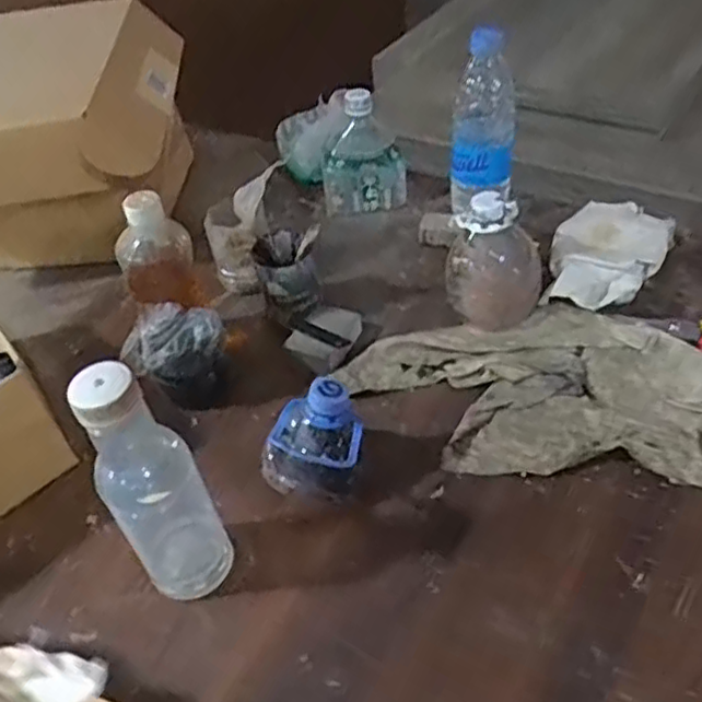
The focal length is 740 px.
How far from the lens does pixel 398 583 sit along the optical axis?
55.1cm

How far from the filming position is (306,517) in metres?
0.592

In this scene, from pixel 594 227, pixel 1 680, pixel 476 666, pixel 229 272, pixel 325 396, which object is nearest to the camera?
pixel 1 680

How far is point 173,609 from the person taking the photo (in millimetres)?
559

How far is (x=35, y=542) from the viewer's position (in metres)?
0.609

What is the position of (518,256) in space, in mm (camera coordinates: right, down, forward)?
(156, -88, 687)

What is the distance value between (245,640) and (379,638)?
0.098 m

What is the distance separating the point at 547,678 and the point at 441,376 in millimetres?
285

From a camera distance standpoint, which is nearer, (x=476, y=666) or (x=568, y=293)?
(x=476, y=666)

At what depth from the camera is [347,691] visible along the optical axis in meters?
0.504

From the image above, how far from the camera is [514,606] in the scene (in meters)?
0.527

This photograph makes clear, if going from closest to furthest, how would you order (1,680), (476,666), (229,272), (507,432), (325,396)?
(1,680) → (476,666) → (325,396) → (507,432) → (229,272)

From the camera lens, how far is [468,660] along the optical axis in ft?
1.651

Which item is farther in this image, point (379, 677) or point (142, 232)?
point (142, 232)

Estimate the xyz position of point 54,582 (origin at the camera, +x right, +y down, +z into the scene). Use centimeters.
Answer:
(-23.6, 18.4, 58.8)

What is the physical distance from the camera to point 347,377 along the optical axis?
0.703 metres

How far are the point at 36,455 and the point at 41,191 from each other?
31.3 centimetres

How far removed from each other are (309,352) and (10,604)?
33.2 centimetres

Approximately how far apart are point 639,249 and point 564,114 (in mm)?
506

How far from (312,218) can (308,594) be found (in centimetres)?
50.4

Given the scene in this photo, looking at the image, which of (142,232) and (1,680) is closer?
(1,680)

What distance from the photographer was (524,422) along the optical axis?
2.113 ft

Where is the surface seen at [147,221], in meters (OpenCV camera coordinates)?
(-0.179, -0.114, 0.649)
